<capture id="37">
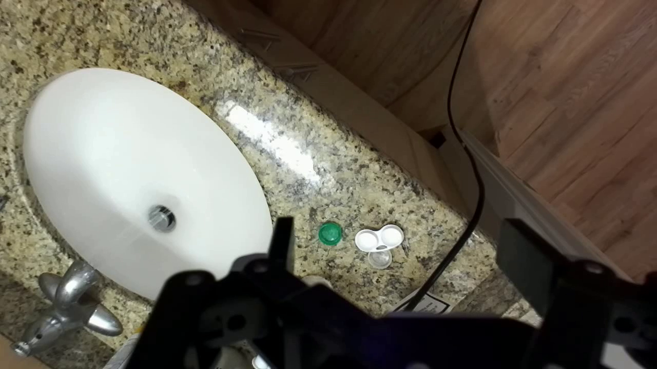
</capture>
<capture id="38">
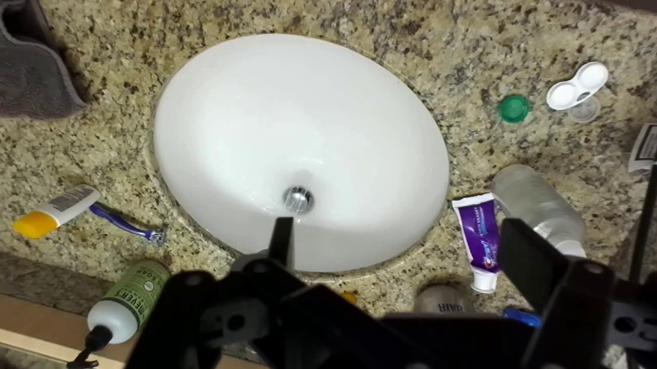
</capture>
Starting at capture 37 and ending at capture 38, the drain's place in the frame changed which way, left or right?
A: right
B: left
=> A
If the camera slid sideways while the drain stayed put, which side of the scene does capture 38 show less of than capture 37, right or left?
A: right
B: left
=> A
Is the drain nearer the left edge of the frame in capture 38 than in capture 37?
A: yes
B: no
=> B
